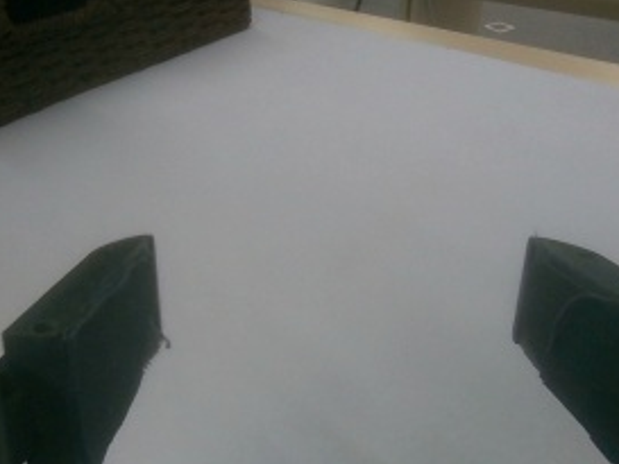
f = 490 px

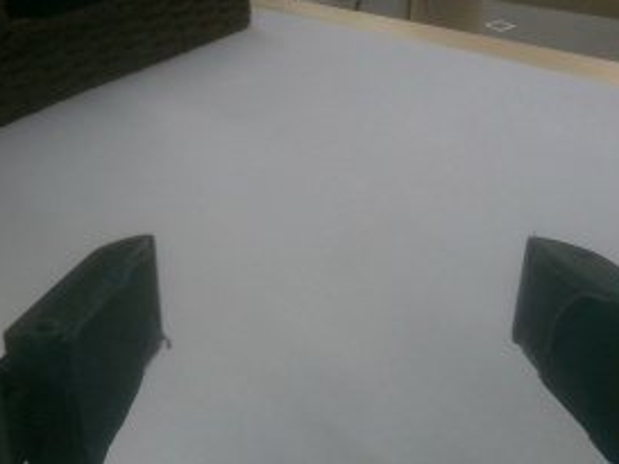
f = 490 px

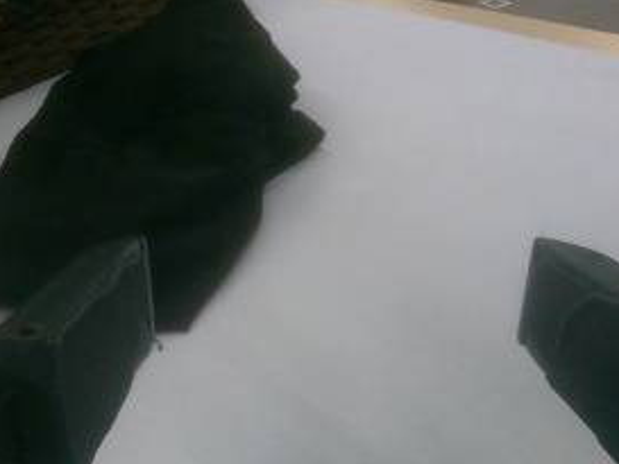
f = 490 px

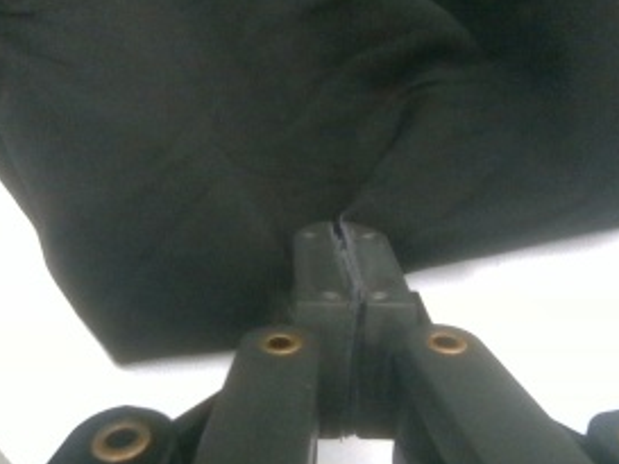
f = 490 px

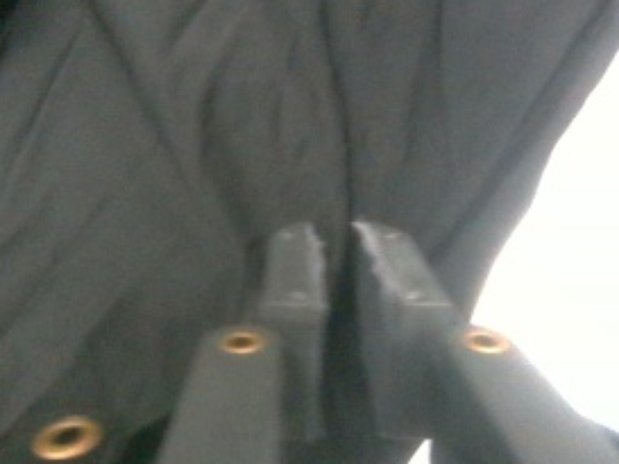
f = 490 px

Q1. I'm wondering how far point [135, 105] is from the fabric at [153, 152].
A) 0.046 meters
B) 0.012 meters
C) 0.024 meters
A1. B)

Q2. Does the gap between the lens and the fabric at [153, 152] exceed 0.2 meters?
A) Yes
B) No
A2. B)

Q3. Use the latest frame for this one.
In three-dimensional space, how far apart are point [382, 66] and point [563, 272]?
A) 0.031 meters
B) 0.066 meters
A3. B)

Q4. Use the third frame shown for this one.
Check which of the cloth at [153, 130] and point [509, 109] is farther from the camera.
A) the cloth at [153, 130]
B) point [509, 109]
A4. B)

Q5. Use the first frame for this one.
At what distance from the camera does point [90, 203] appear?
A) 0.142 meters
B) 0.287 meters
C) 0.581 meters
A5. B)

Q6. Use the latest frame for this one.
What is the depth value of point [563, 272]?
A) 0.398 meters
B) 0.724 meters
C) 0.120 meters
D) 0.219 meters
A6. C)

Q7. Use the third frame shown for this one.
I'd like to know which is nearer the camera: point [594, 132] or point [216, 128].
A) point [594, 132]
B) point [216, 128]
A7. B)

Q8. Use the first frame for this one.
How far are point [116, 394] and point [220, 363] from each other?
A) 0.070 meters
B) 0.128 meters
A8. B)

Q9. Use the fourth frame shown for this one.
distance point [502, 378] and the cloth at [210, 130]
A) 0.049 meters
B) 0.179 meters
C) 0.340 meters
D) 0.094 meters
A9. D)

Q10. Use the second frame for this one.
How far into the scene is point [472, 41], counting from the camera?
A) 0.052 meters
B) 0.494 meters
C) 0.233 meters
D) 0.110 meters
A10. B)

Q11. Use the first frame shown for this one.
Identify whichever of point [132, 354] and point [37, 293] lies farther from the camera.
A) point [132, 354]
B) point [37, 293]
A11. B)

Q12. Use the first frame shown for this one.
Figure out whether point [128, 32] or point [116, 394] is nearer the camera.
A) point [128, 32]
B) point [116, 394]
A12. B)

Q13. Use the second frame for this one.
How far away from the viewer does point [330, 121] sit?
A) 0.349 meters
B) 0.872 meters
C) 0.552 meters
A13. A)

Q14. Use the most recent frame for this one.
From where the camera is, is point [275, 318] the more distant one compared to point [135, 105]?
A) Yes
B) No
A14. B)

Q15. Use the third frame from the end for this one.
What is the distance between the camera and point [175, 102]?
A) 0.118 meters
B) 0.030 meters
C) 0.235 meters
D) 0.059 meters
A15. C)

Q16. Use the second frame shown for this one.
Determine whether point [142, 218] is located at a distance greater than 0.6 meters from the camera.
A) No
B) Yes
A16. A)

